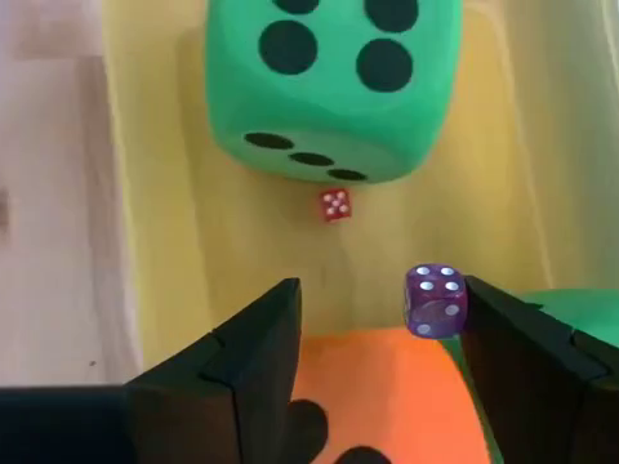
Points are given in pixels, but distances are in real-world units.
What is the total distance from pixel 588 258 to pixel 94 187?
0.798 feet

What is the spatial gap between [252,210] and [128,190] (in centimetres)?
5.6

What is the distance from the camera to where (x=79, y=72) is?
20.3 centimetres

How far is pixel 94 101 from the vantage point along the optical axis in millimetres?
202

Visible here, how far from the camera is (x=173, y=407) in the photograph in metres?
0.045

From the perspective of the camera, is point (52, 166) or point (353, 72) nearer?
point (353, 72)

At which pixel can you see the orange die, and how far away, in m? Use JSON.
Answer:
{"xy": [381, 400], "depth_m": 0.112}

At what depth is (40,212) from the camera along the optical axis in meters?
0.195

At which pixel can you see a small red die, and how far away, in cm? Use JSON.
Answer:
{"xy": [335, 204], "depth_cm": 19.6}

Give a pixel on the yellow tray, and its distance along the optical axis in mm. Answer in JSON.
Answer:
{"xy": [130, 221], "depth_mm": 197}

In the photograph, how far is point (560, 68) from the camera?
7.97 inches

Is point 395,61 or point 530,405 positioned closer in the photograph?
point 530,405

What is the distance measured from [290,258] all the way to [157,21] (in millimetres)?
130

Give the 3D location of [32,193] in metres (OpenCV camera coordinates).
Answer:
(-0.121, -0.017, 0.196)

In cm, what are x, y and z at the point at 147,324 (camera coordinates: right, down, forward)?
(-7.1, 4.1, 19.3)

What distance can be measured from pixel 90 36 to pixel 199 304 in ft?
0.442

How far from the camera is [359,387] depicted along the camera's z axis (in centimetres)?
11.3

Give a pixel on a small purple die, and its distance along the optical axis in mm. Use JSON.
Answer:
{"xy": [433, 299], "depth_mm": 92}

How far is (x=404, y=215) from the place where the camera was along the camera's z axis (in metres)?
0.205

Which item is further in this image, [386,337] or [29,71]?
[29,71]

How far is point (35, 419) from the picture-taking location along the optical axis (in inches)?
1.51
